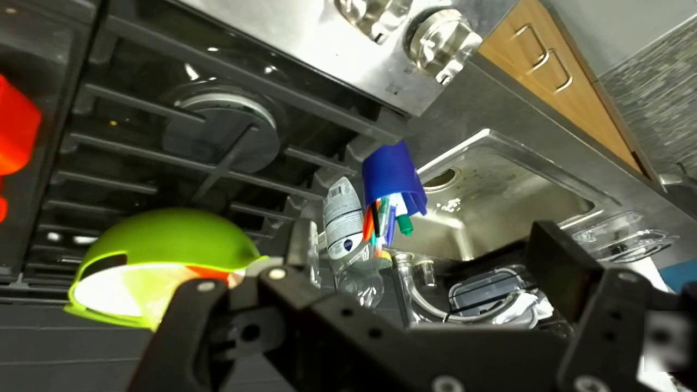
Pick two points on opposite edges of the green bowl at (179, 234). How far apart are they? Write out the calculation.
Physical size ≈ 19.9 cm
Edge pixels: (72, 313), (233, 223)
Size in pixels = √((233 - 72)² + (313 - 223)²) = 184 px
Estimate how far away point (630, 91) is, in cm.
178.3
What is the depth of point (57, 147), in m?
0.33
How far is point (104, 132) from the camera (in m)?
0.33
